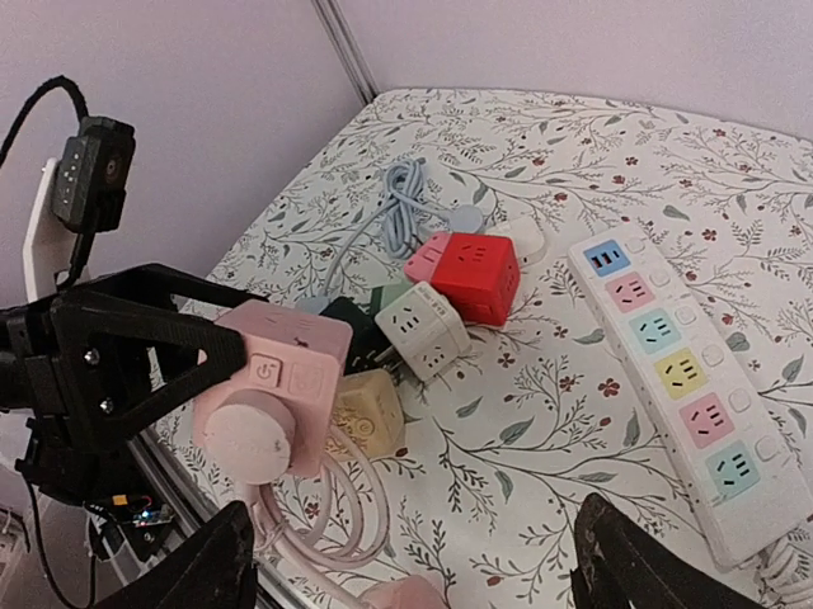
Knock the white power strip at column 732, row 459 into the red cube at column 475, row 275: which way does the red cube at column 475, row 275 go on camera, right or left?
left
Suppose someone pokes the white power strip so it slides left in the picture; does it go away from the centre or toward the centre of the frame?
toward the centre
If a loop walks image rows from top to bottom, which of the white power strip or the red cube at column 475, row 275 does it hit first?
the red cube
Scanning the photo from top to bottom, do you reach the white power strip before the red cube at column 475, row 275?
no
